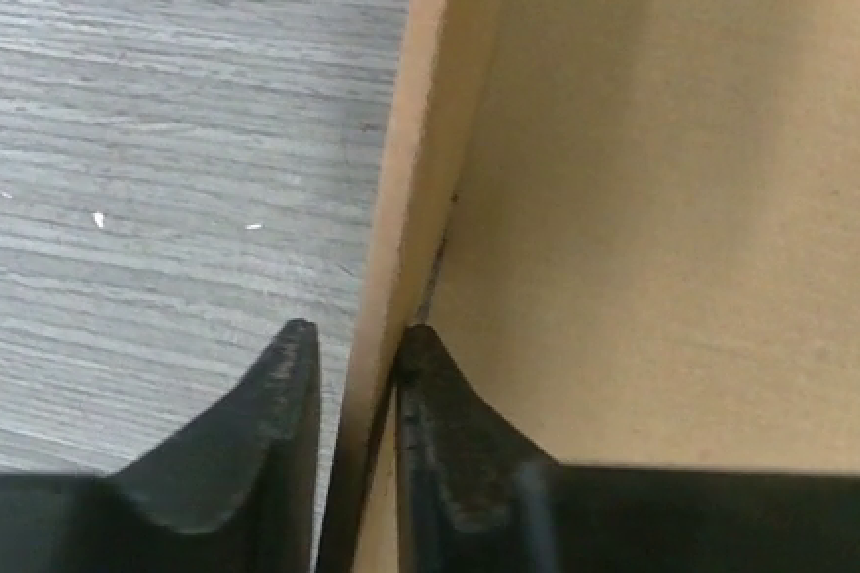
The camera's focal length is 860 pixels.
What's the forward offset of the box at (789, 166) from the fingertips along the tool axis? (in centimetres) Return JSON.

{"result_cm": 2.1}

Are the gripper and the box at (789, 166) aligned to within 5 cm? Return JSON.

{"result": false}

